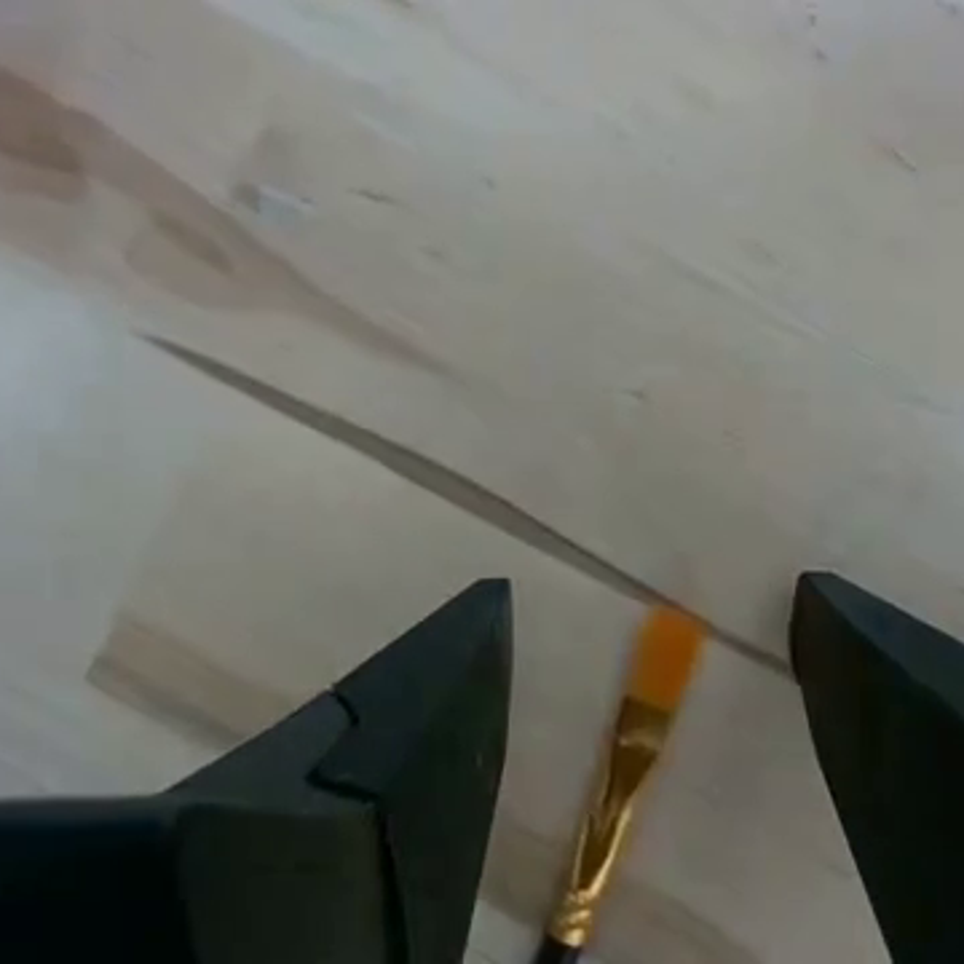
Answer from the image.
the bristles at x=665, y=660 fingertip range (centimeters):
0.6
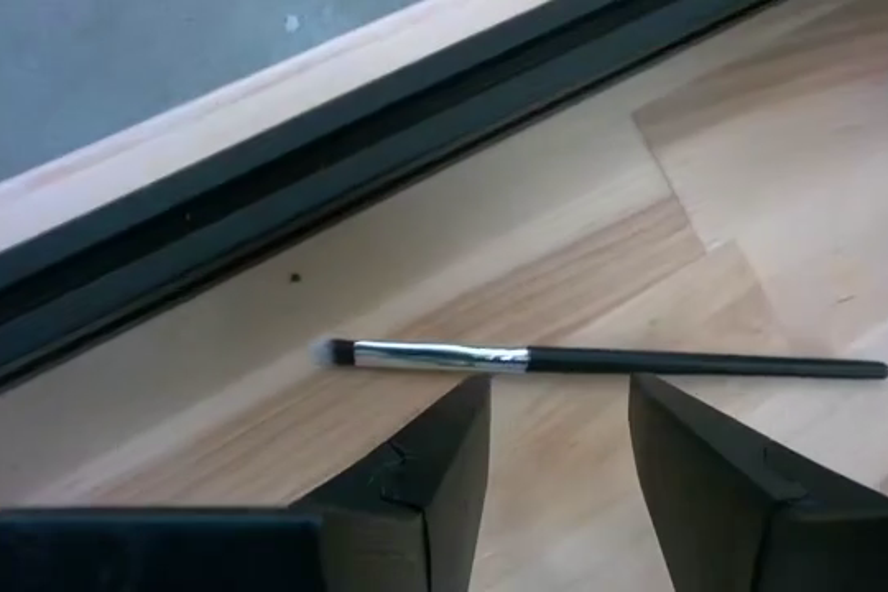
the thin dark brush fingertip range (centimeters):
3.1
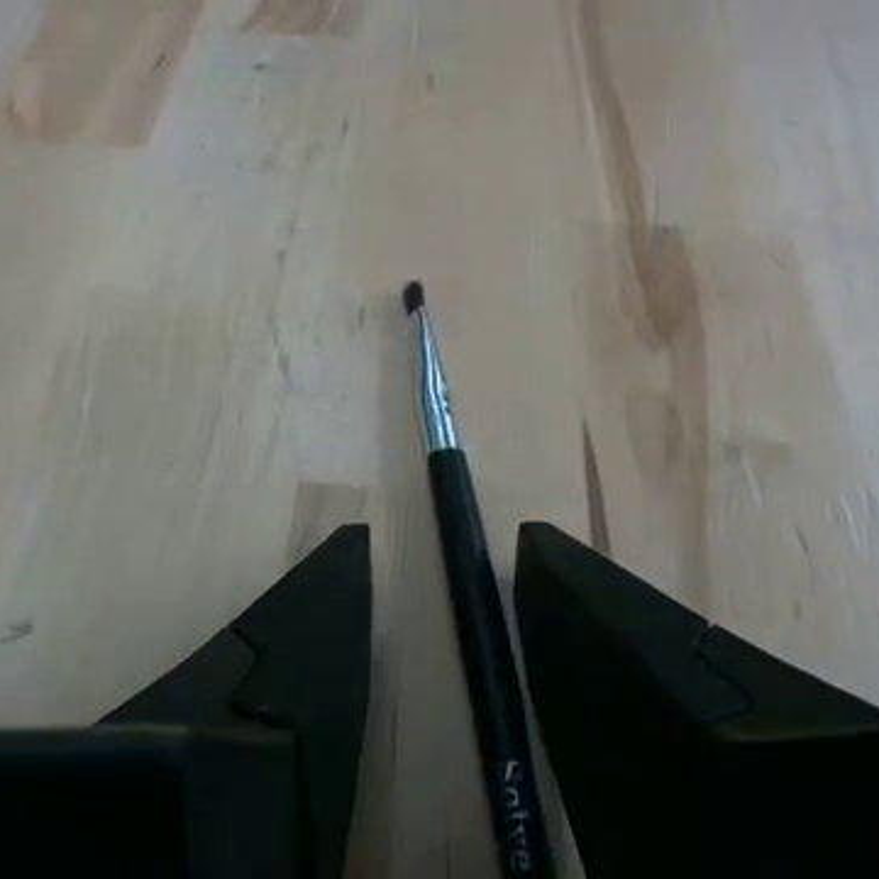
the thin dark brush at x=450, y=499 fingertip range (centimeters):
1.0
